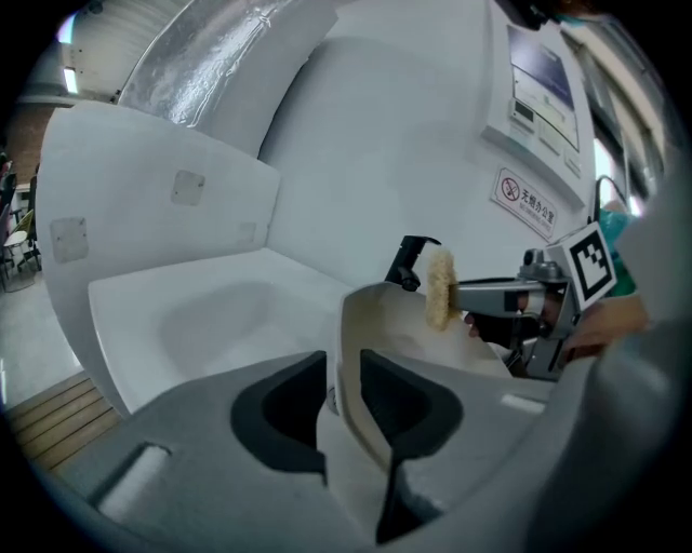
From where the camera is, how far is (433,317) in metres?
0.153

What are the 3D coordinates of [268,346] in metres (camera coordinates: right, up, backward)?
(-0.144, -0.140, -0.278)

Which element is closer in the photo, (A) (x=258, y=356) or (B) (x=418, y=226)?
(A) (x=258, y=356)

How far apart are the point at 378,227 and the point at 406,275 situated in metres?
0.200

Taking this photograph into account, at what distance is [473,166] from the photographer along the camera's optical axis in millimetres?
315

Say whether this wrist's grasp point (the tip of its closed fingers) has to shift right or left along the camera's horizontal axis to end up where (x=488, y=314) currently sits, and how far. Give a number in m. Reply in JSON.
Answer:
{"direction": "right", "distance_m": 0.131}

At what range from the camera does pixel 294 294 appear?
0.305 m

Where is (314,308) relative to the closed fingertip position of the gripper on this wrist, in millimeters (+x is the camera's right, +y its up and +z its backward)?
(-66, -15, -192)

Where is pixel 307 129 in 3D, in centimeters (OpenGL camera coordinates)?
(-10.8, 42.0, -38.0)

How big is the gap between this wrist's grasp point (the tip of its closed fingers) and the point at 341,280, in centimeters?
33.1

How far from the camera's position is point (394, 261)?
31.4 cm

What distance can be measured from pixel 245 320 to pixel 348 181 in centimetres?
39.6

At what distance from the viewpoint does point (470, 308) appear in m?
0.139

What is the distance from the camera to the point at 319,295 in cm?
33.1

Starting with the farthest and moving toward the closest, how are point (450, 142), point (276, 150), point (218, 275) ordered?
point (276, 150)
point (450, 142)
point (218, 275)

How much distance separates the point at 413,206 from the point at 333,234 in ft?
0.708

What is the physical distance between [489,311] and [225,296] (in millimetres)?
346

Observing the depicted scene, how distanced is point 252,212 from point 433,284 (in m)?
0.428

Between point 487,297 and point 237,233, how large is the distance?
1.558 ft

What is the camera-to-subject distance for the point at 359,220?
0.404m

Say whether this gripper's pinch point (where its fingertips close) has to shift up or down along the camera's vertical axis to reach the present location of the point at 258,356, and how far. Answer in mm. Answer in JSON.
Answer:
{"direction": "down", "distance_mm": 96}

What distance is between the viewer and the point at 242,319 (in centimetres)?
26.8

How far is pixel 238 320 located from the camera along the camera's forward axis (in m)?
0.258

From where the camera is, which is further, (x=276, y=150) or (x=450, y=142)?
(x=276, y=150)

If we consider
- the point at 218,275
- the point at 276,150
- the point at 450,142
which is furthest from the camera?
the point at 276,150

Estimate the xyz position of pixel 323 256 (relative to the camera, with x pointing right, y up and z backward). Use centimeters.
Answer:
(-5.7, 4.4, -44.0)
